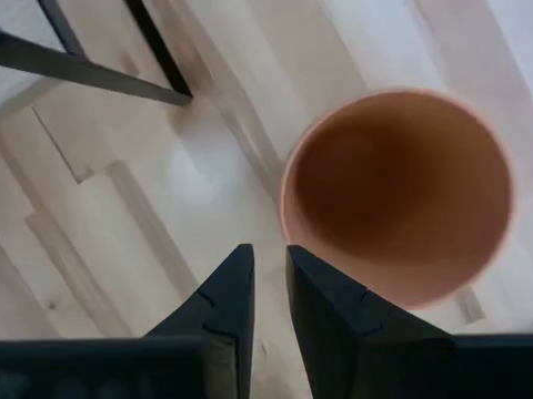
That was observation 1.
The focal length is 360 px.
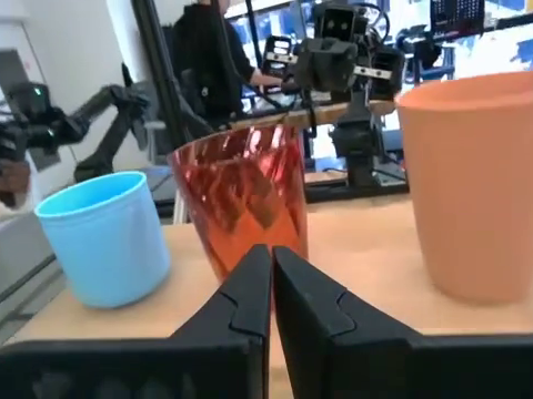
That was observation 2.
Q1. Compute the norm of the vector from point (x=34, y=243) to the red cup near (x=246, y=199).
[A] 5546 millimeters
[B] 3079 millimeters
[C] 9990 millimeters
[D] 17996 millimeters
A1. [B]

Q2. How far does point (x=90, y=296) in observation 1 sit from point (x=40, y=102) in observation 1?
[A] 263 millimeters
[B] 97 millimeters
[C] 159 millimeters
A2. [C]

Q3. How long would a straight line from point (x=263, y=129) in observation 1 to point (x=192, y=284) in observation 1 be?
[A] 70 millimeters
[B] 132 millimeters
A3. [B]

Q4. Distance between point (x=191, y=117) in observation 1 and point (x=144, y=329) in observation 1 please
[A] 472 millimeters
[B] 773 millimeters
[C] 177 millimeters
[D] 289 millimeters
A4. [C]

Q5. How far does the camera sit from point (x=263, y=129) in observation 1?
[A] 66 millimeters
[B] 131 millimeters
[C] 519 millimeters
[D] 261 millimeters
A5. [D]

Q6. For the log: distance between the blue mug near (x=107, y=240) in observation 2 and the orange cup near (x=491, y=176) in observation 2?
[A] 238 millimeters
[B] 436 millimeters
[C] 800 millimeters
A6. [A]

